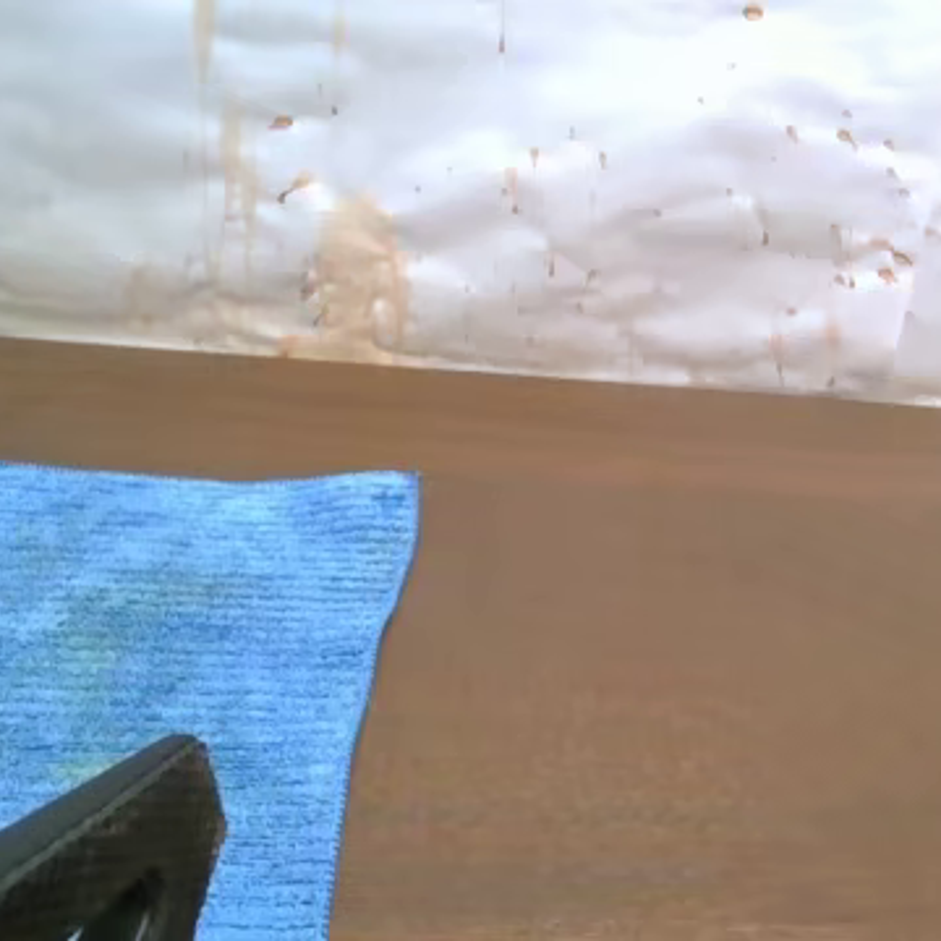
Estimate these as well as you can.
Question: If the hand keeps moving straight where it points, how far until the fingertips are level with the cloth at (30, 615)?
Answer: Roughly 0.198 m ahead of the tips.

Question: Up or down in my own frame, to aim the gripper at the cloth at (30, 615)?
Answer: Move down.

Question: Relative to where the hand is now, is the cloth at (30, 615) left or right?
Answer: It's left for the cloth at (30, 615).

